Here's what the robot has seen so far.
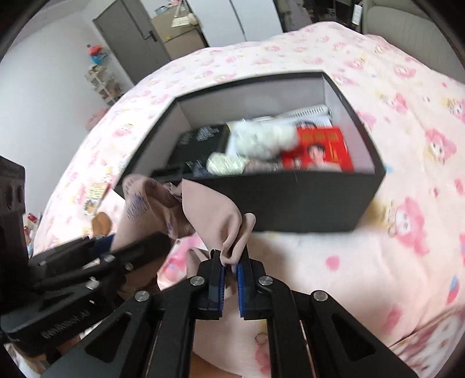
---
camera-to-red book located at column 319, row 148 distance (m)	0.21
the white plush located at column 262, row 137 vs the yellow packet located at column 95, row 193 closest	white plush
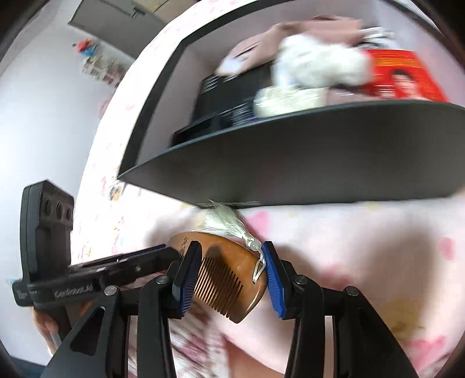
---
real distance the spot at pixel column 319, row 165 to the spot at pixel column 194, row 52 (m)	0.22
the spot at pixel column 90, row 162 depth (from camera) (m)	0.60
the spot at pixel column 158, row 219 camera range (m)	0.23
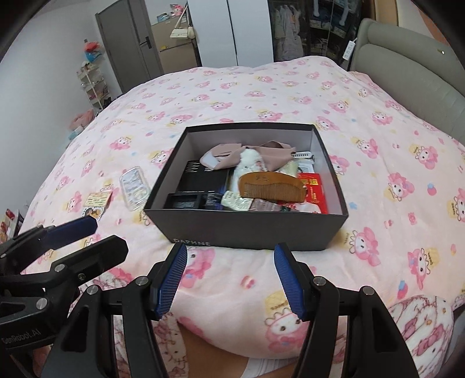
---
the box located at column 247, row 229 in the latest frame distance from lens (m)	0.25
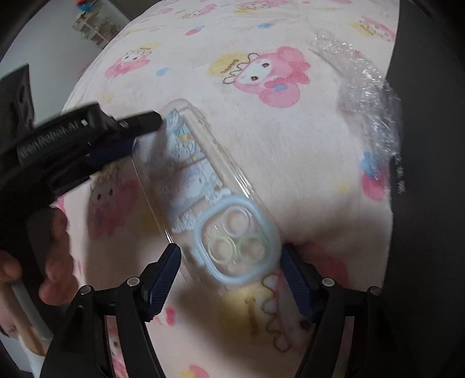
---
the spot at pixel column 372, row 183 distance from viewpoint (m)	0.09
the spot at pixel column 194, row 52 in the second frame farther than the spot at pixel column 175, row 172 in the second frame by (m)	0.07
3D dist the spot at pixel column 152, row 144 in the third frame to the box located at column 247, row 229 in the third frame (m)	0.47
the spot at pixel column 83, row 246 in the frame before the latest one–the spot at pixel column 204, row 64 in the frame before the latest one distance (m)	2.02
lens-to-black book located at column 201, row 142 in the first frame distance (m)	0.31
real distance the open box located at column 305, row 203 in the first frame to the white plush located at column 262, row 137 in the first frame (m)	0.11
